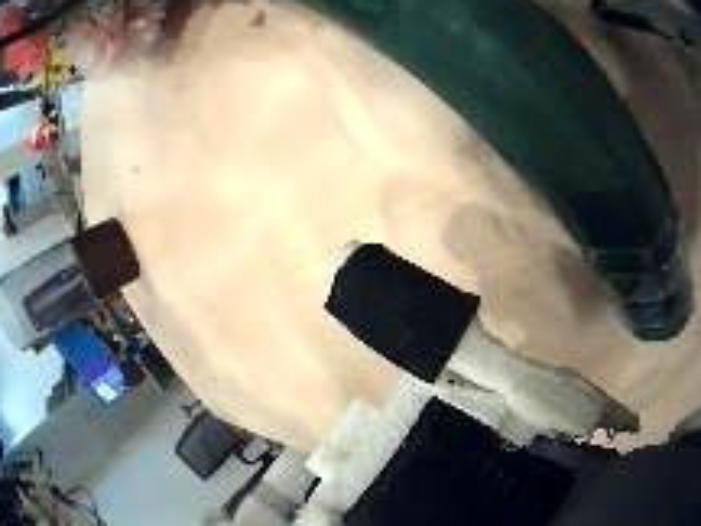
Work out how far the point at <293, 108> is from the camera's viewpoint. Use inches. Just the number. 4.0
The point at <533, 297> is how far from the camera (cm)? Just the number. 9.3
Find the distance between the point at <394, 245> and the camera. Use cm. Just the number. 11.2
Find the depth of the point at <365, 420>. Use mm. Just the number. 178
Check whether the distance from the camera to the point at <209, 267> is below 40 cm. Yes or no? yes
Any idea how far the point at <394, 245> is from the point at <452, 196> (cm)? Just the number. 3.4
